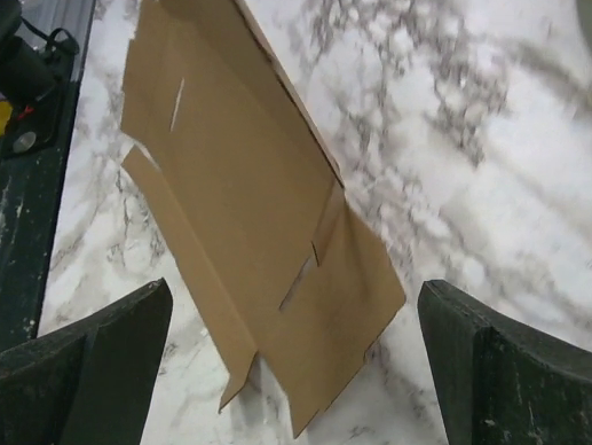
1. How far do you reckon point (365, 384) is from point (251, 268), in centimetres? Number only.
10.5
2. How far do you reckon point (565, 21) is from point (246, 195), in centimetres? Number only.
31.4
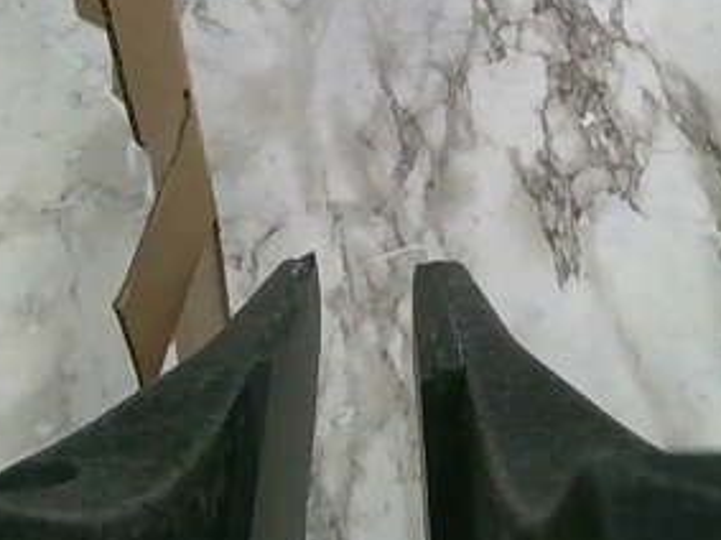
3. How far do you reckon point (385, 49) is from point (523, 324), in centimetres? Number only.
15.6
4. How far do you reckon point (689, 138) is from point (454, 92), in centimetres? Number only.
12.2
